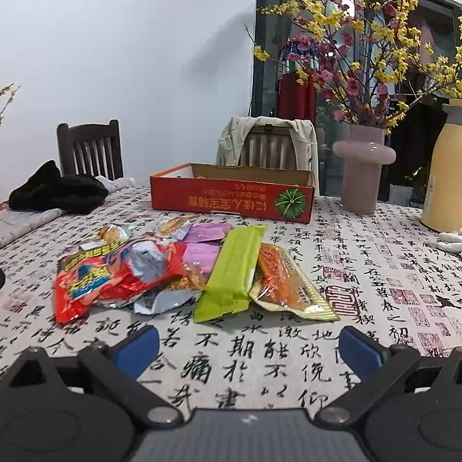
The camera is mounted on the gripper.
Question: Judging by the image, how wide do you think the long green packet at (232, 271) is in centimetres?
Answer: 4 cm

